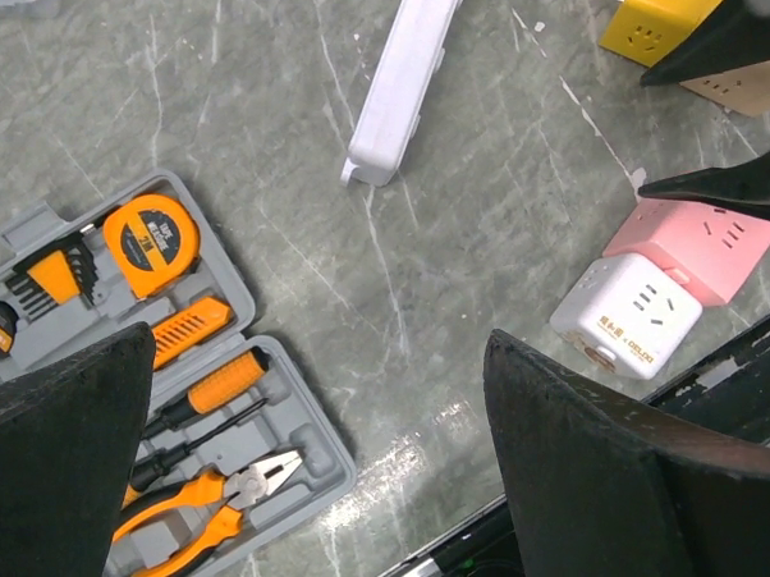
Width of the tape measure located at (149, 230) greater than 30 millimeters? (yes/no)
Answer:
yes
